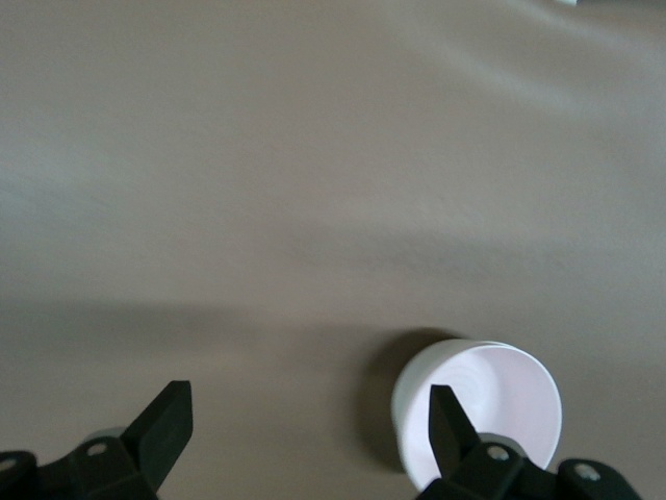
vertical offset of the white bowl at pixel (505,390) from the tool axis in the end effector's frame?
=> Down by 1.9 inches.
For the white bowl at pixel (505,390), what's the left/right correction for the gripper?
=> Right by 5.3 inches.
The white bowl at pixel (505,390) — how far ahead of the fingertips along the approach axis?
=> Approx. 5.1 inches.
